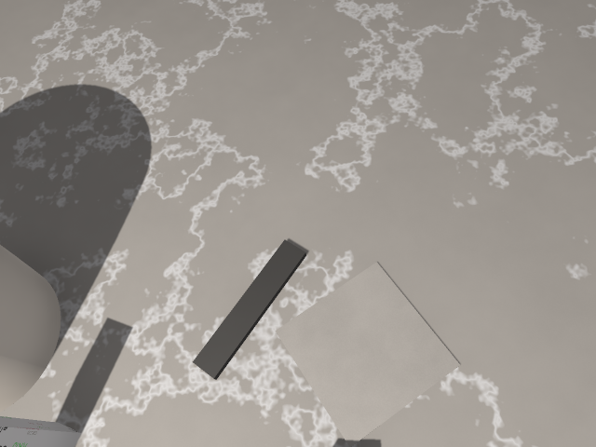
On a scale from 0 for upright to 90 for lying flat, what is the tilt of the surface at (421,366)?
90°
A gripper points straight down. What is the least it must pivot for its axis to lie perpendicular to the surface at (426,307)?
0°
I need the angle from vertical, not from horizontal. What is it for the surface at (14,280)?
4°
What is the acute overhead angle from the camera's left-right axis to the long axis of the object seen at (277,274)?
55°
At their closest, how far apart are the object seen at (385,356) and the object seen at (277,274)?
1.4 cm
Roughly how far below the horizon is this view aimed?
64°
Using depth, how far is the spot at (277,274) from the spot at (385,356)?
9.5 cm
